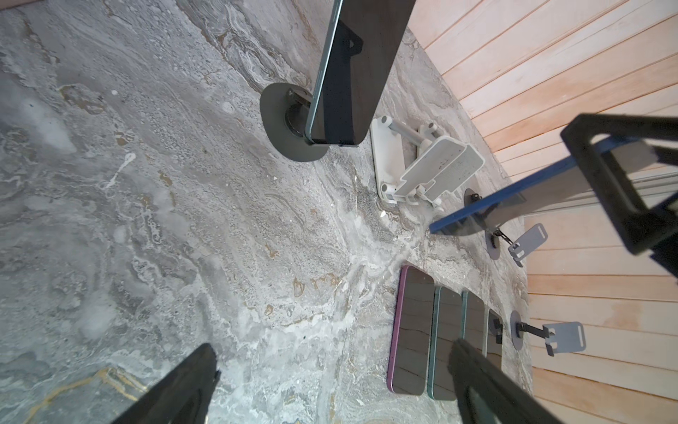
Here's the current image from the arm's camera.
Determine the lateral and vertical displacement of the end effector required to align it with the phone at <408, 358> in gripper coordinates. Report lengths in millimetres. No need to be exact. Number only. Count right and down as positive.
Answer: (100, 198)
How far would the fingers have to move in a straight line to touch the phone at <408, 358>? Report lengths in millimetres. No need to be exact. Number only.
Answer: 259
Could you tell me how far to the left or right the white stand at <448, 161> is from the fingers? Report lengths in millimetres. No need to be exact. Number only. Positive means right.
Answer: 151
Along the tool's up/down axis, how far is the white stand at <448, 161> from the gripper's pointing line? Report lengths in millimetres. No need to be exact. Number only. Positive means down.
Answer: -14
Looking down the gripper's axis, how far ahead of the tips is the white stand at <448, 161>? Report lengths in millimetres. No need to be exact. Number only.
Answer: 236
